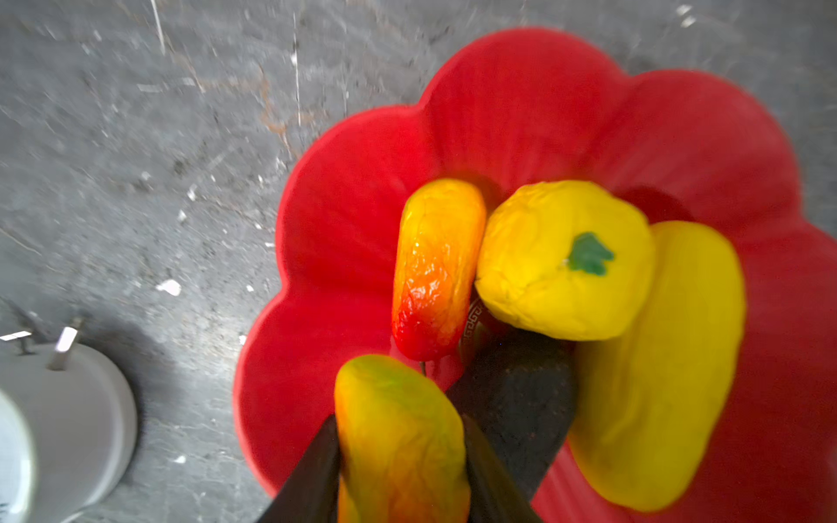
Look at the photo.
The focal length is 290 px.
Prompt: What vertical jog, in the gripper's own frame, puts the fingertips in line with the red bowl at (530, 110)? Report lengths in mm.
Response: Up 84 mm

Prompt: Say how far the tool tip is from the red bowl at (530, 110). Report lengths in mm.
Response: Approximately 133 mm

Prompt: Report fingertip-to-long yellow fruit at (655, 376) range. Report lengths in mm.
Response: Approximately 98 mm

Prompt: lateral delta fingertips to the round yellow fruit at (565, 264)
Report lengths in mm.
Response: Right 57 mm

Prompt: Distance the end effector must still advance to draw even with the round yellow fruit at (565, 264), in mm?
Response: Approximately 29 mm

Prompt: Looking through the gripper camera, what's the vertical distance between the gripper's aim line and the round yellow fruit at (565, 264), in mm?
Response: Up 39 mm

